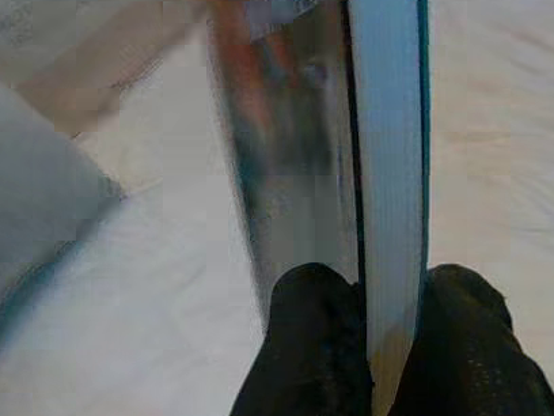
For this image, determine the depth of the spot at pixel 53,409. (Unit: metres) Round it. About 0.33 m.
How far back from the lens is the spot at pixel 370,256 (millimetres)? About 69 mm.
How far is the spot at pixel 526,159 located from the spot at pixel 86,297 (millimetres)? About 368 mm.
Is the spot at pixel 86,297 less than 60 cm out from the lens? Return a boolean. True
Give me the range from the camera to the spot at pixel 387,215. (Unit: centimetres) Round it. About 7 cm.
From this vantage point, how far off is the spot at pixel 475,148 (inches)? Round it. About 19 in.
